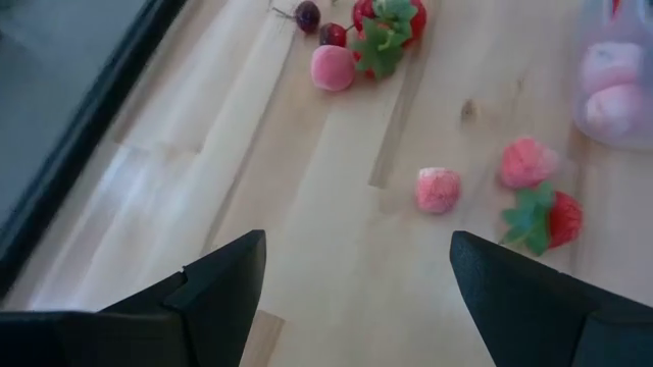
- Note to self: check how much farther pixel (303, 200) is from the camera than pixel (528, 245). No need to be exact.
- about 48 millimetres
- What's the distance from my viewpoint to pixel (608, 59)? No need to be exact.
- about 185 millimetres
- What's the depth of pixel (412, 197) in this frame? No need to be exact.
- about 206 millimetres
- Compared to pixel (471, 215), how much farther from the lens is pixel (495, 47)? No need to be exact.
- about 37 millimetres
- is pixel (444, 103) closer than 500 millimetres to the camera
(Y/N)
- Y
